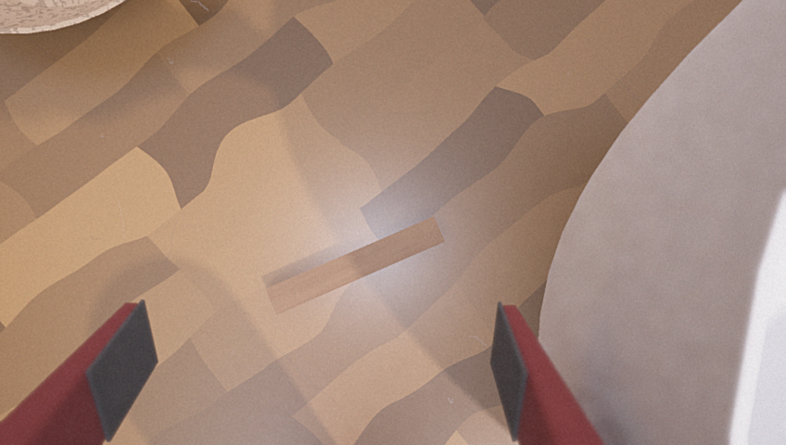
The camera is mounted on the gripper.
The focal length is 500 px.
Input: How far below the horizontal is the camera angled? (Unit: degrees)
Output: 86°
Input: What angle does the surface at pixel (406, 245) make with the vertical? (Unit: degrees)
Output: 90°
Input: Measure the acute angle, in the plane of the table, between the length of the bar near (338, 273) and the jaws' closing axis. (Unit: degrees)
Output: 24°
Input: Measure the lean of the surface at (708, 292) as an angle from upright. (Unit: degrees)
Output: 2°
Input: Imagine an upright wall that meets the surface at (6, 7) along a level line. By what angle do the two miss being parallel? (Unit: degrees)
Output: 42°
